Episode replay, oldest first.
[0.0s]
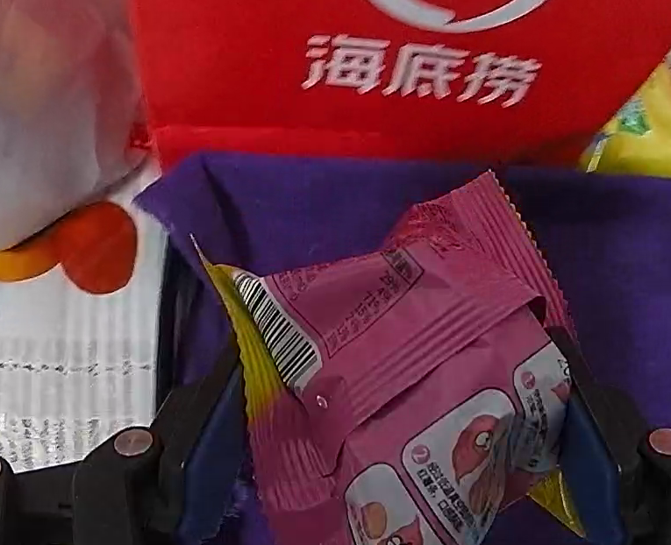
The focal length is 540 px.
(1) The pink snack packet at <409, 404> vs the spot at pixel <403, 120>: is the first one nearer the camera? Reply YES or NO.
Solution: YES
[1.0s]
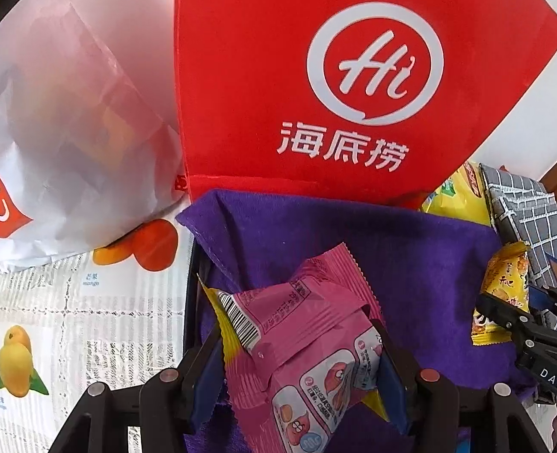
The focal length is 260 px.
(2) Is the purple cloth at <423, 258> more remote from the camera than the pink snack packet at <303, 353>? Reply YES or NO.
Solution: YES
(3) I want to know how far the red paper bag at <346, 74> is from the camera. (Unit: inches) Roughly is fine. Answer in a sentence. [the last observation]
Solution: The red paper bag at <346, 74> sits about 5 inches away.
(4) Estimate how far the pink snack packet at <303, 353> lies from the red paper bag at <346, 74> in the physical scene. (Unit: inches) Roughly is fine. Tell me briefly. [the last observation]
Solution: Best guess: 6 inches.
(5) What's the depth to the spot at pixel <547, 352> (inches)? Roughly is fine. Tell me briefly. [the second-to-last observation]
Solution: Estimated at 4 inches.
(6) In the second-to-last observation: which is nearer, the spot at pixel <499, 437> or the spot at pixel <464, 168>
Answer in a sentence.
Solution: The spot at pixel <499, 437> is nearer.
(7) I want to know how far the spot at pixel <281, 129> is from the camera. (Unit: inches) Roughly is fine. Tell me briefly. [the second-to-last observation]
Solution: Looks like 9 inches.
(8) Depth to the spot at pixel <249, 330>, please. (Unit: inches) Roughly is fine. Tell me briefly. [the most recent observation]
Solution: Approximately 4 inches.
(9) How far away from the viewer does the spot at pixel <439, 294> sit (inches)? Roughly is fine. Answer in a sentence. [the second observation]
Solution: Its depth is about 8 inches.
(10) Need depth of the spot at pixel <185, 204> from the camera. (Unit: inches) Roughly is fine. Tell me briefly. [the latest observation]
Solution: 9 inches.
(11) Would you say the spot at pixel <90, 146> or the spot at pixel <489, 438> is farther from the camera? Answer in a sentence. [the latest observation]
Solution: It would be the spot at pixel <90, 146>.
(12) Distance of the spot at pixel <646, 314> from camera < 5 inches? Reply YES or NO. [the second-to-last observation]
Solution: NO
